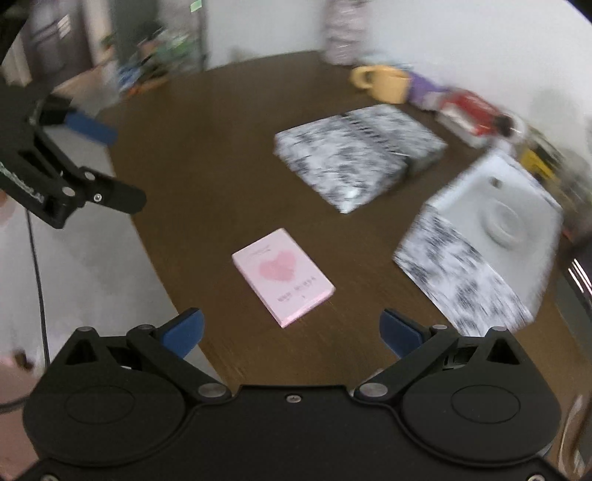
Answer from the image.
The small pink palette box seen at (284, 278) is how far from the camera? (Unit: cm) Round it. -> approx. 27 cm
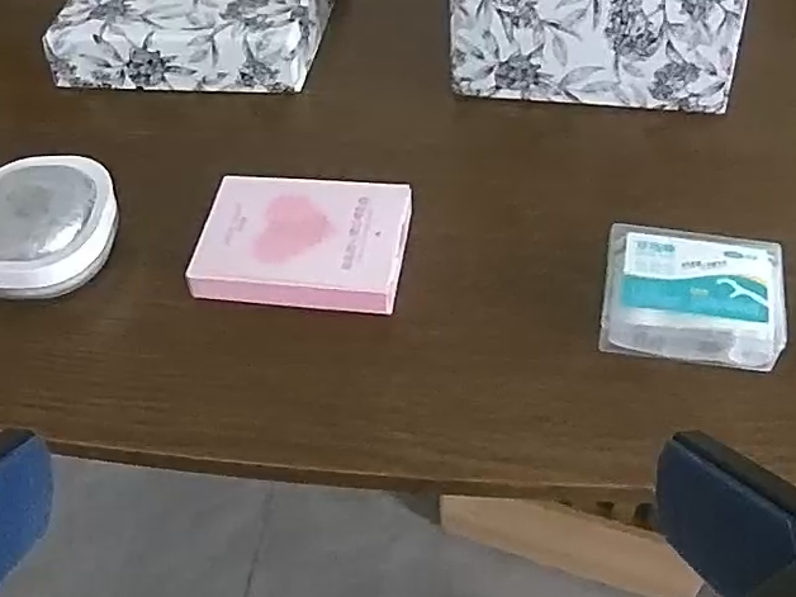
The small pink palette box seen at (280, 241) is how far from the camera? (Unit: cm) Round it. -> approx. 42 cm
